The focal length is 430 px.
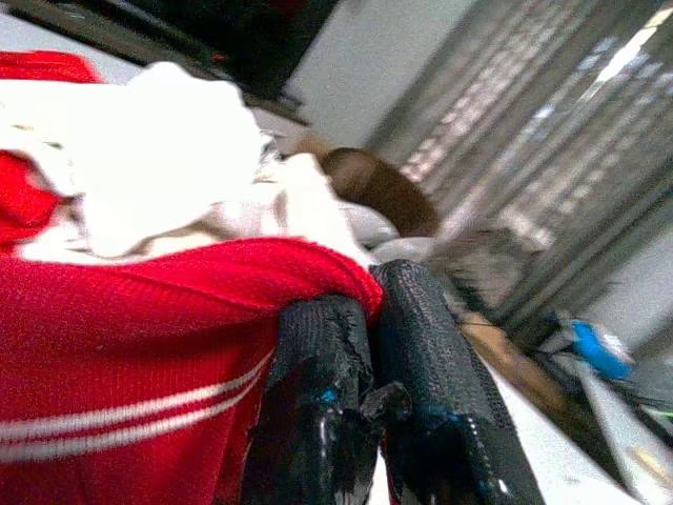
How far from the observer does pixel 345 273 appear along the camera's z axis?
77 mm

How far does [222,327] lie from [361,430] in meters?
0.036

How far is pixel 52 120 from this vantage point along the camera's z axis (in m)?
0.394

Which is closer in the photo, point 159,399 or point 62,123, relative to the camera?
point 159,399

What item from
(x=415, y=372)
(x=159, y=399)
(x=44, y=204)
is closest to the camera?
(x=415, y=372)

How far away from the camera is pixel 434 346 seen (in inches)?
2.60

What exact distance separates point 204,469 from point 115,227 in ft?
1.089

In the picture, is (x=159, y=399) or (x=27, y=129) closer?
(x=159, y=399)

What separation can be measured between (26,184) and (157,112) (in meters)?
0.173

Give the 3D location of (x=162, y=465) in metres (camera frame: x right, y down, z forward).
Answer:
(-0.038, 0.047, 0.092)

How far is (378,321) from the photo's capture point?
0.075 m

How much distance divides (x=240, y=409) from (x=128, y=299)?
38mm

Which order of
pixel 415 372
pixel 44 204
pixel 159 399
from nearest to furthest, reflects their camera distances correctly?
pixel 415 372
pixel 159 399
pixel 44 204

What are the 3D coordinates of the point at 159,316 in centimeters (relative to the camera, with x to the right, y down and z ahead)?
(-3.1, 1.2, 7.5)

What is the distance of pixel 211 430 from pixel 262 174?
17.95 inches

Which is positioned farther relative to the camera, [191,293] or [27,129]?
[27,129]

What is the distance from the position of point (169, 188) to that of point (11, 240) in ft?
0.460

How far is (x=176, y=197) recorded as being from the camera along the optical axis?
0.423 m

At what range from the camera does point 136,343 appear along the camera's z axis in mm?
79

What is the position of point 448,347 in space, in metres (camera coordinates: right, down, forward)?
(0.018, 0.015, 0.066)

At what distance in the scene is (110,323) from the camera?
74 mm

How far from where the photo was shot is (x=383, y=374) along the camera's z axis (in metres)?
0.069

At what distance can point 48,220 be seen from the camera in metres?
0.344
